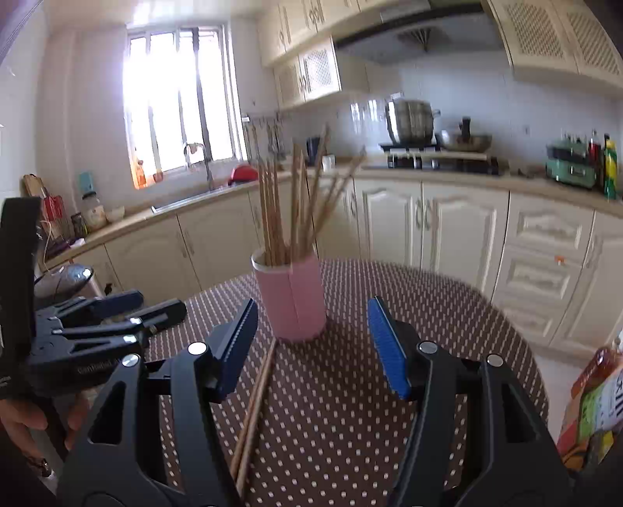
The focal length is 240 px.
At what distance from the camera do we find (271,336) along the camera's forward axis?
306mm

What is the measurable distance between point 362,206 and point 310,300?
109.0 centimetres

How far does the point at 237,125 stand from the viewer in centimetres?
175.7

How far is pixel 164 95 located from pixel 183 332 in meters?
1.870

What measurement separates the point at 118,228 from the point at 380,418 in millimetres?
1267

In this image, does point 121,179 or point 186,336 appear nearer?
point 186,336

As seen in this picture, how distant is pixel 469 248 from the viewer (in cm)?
88.6

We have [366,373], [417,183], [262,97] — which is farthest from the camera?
[262,97]

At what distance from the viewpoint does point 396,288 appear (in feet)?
1.194

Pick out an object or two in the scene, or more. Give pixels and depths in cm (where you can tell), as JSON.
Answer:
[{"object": "round dotted table", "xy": [351, 410], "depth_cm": 18.9}, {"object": "colourful package", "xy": [596, 406]}, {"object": "pot", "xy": [411, 123], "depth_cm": 110.0}, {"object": "sink", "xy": [196, 197], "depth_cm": 117.0}, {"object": "pink holder", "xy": [290, 298], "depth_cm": 26.5}]

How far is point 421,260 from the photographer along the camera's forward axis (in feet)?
3.665

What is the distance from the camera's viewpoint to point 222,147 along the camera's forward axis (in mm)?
1788

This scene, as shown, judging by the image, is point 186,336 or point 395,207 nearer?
point 186,336

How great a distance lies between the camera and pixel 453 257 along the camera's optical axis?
96.8 cm

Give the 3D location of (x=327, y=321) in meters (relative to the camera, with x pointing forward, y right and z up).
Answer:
(0.324, 0.020, -0.114)

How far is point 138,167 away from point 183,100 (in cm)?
64.9

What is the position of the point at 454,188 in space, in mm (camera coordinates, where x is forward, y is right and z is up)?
(859, 586, 214)

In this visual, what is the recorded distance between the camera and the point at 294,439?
0.163m
